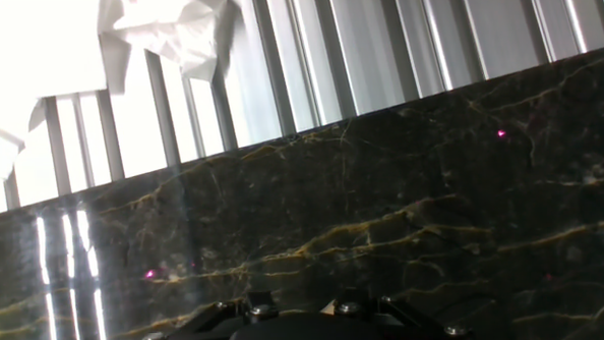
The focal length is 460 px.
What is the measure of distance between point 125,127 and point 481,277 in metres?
0.245

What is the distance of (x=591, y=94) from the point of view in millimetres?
261

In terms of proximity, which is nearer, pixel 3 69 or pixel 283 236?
pixel 283 236

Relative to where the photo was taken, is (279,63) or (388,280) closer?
(388,280)

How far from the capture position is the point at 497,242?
264mm

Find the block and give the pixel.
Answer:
[326, 307]

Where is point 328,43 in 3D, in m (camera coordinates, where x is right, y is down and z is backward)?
(0.017, -0.081, -0.292)

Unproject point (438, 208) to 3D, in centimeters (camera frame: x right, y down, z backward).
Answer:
(8.1, 2.3, -27.1)

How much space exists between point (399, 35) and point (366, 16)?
24 mm

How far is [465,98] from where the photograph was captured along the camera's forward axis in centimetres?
27.3

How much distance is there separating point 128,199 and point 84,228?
1.42 inches

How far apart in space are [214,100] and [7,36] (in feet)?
0.505

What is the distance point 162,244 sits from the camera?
30.0cm

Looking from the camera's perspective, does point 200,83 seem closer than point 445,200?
No

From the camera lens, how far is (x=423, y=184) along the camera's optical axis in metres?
0.274

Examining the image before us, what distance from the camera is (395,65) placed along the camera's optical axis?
0.930 ft

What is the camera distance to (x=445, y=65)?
0.278m

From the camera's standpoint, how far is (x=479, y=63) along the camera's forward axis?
0.275 m
